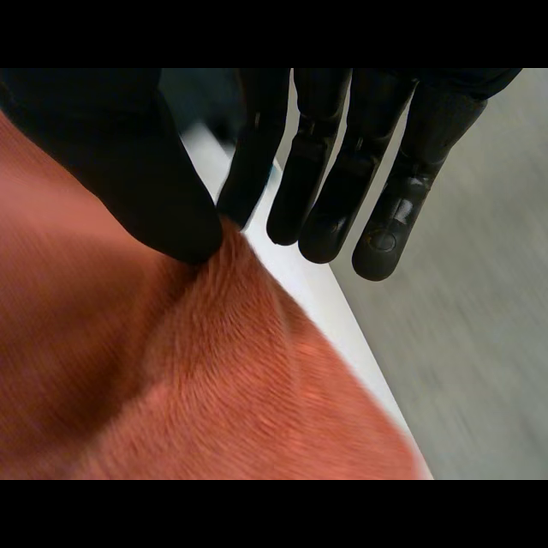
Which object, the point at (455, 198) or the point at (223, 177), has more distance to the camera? It's the point at (455, 198).
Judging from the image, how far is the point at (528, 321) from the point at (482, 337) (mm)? Estimated: 67 millimeters.
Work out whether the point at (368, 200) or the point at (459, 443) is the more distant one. The point at (368, 200), it's more distant.
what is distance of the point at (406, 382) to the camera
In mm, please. It's roughly 585 millimeters from the lens.
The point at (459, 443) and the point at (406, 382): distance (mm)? Roughly 115 millimeters in a straight line.
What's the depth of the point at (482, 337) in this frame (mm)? It's roughly 538 millimeters from the lens.
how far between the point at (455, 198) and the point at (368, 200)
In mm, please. They're about 157 millimeters apart.
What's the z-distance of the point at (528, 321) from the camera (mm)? It's 510 millimeters away.
